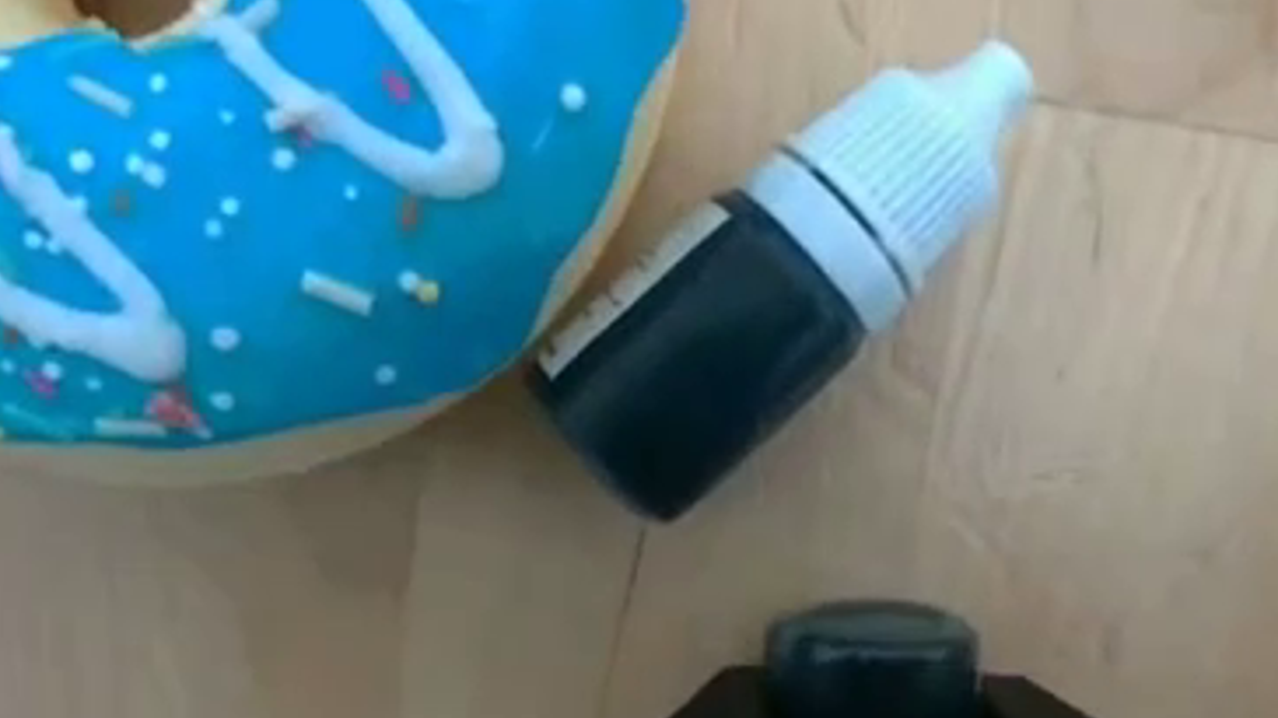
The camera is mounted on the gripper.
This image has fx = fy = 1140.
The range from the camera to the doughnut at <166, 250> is 0.072 meters.
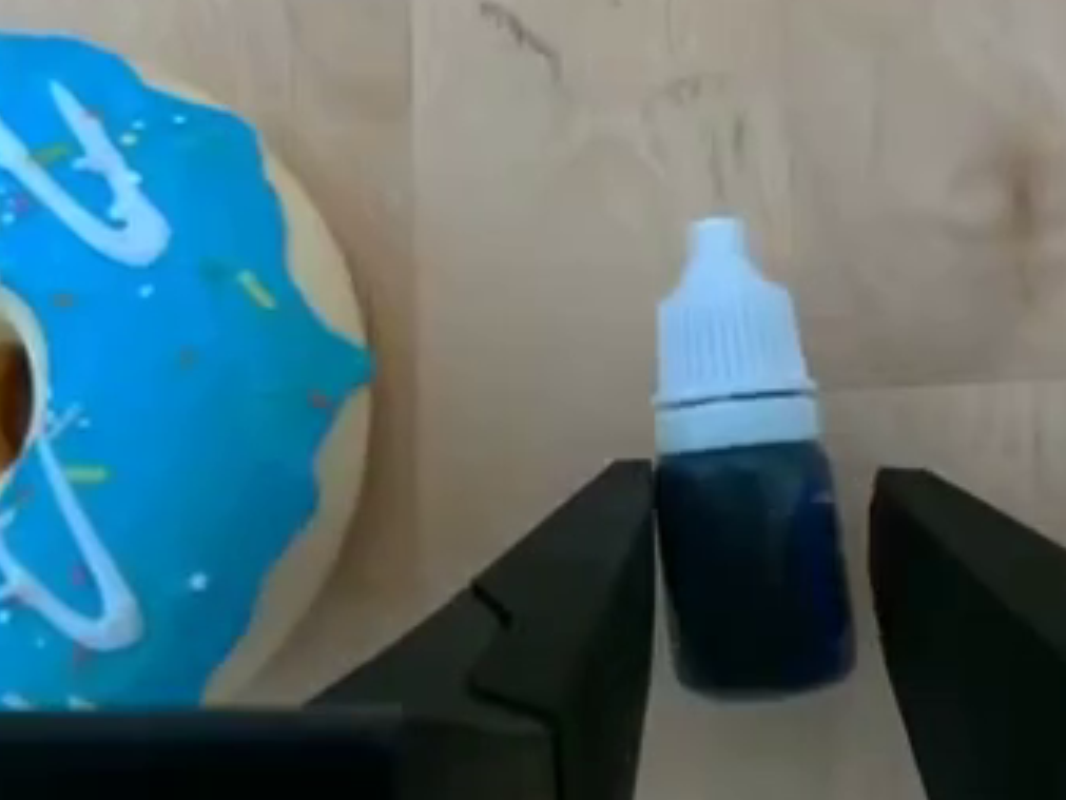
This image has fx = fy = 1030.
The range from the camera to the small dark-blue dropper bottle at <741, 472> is 0.097 meters.
